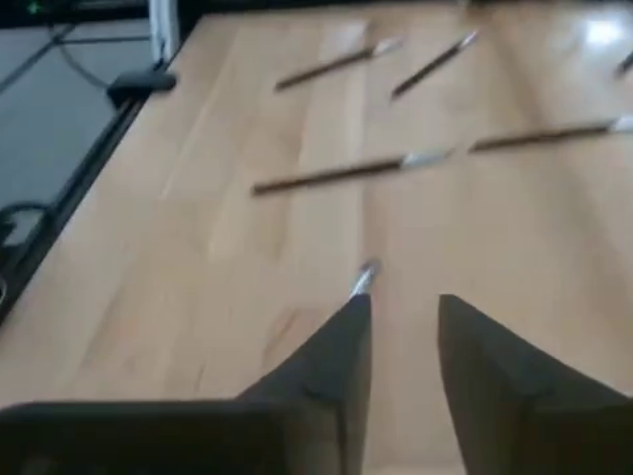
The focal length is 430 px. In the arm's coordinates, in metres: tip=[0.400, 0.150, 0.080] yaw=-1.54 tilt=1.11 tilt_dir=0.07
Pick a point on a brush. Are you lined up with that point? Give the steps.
Brush: at (350, 172)
Spot straight below the gripper: (410, 442)
Offset right in the picture ~ -0.031 m
Offset up in the picture ~ 0.175 m
Picture right, in the arm's axes = (cos(yaw), sin(yaw)) = (cos(-1.54), sin(-1.54)) = (0.031, -1.000)
Picture up, in the arm's axes = (-sin(yaw), cos(yaw)) = (1.000, 0.031)
Move = offset right * picture right + offset up * picture up = -0.031 * (0.031, -1.000) + 0.175 * (1.000, 0.031) = (0.174, 0.036) m
Goal = tip + move = (0.400, 0.150) + (0.174, 0.036) = (0.574, 0.186) m
Length of the move = sqrt(0.174**2 + 0.036**2) = 0.178 m
Lined up (within 0.02 m)? 0.178 >= 0.02, so no
